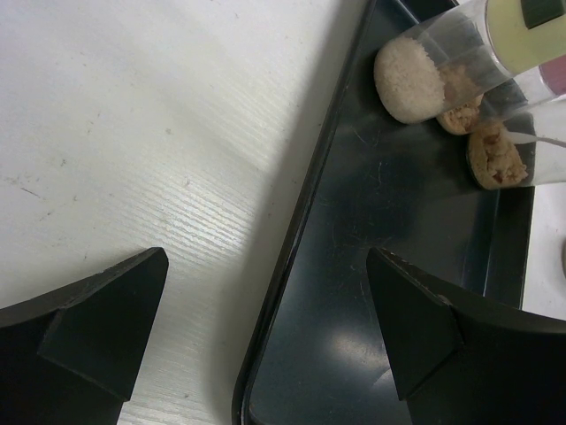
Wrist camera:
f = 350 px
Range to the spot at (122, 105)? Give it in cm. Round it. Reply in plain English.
From the lens, the spot at (122, 105) is about 15 cm away.
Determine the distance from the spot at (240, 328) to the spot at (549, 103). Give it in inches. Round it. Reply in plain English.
As the crow flies, the spot at (240, 328) to the spot at (549, 103) is 11 in.
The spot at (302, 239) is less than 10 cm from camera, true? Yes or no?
no
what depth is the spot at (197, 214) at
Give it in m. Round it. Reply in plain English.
The z-distance from the camera to the spot at (197, 214) is 0.17 m.
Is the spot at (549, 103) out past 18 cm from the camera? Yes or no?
yes
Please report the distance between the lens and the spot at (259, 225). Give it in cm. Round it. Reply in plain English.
Along the camera's viewing axis, the spot at (259, 225) is 18 cm out.
